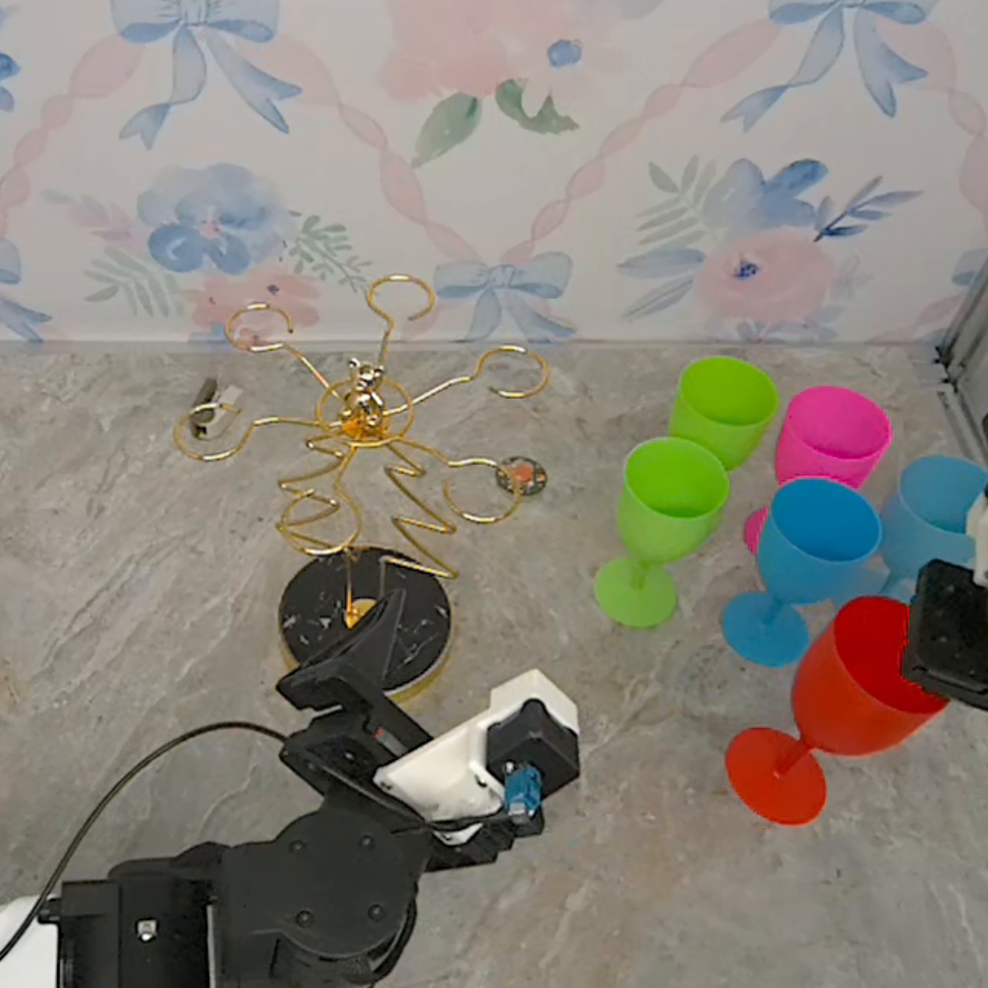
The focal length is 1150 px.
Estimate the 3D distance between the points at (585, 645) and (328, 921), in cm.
63.0
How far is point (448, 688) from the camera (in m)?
0.987
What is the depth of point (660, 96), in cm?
104.8
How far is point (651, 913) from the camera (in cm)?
86.6
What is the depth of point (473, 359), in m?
1.227
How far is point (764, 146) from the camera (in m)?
1.081
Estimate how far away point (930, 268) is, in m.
1.202
